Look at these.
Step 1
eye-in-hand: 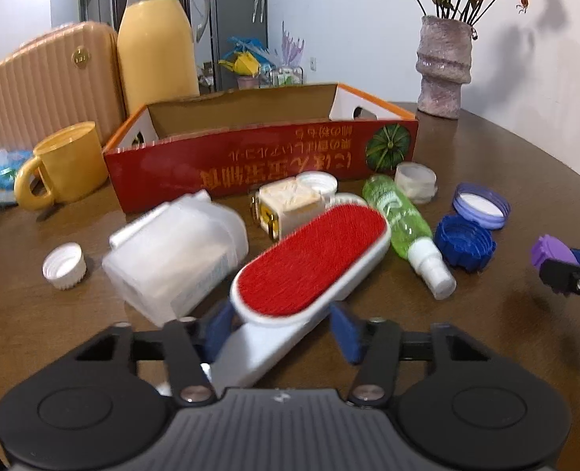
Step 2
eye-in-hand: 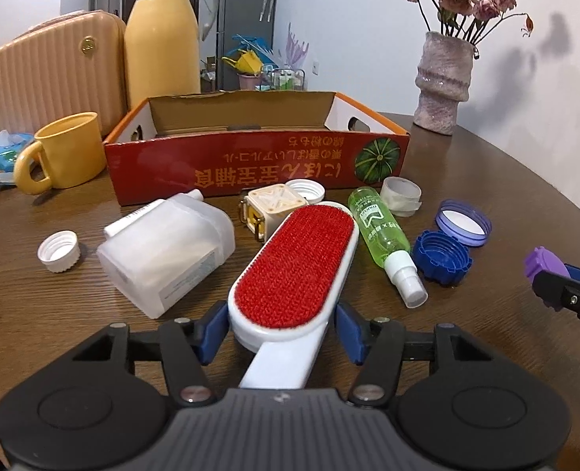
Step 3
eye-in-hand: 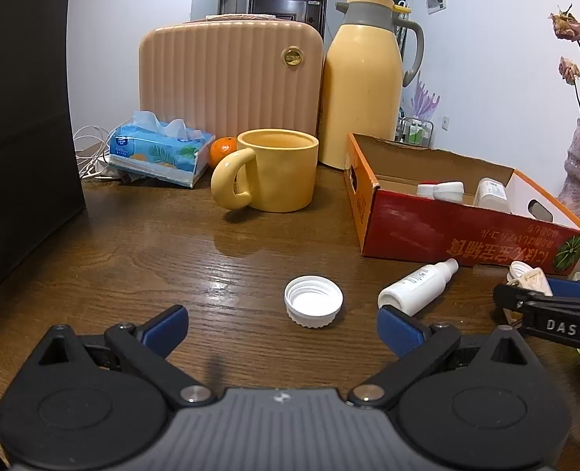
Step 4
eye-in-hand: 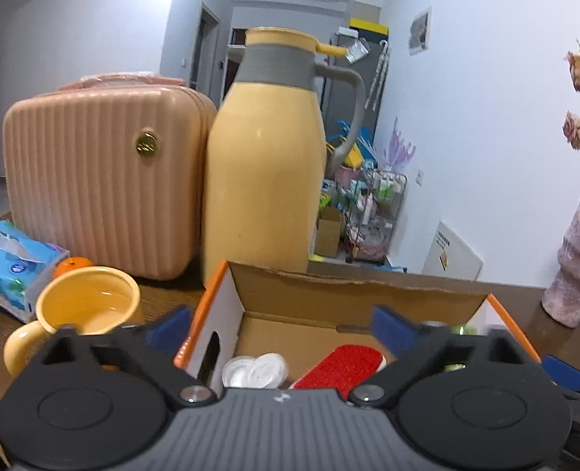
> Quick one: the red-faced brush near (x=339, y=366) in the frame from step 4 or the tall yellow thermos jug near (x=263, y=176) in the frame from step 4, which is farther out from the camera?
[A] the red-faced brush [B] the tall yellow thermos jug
B
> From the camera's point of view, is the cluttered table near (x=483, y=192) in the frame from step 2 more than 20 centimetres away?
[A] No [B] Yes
B
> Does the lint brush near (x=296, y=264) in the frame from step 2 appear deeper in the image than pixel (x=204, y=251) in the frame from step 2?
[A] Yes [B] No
B
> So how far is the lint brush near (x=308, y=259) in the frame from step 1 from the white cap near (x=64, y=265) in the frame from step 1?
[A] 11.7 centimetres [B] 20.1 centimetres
B
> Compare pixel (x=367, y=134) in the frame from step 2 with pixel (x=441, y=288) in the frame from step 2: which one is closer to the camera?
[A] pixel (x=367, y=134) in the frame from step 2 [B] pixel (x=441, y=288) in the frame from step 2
B
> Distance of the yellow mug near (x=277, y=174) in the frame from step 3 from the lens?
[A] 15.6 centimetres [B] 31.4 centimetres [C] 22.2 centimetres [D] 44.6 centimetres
B
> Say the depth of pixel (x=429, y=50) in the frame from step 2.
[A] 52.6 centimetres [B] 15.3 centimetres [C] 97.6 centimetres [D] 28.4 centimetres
A
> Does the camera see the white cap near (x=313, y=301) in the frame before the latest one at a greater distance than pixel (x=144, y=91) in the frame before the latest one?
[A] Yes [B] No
B
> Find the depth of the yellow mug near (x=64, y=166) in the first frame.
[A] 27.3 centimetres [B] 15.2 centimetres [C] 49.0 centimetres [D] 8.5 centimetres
A
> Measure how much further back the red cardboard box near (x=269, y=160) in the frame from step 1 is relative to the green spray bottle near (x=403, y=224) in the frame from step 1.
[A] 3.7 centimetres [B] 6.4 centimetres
B
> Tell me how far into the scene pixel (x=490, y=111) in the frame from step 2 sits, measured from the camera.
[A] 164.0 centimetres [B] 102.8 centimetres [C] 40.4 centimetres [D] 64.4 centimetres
D
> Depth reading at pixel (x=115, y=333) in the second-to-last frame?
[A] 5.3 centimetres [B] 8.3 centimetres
B
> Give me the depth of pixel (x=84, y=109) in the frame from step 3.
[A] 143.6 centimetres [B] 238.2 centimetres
B
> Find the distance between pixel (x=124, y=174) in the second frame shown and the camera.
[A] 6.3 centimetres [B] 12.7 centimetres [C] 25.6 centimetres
C
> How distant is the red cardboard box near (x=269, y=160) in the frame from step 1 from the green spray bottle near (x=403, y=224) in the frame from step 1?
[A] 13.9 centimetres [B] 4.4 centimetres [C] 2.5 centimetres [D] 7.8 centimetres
A
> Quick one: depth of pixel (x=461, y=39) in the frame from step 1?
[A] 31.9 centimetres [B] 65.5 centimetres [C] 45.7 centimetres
C
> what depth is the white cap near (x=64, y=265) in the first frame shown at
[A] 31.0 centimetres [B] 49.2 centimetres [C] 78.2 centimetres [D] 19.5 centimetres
D
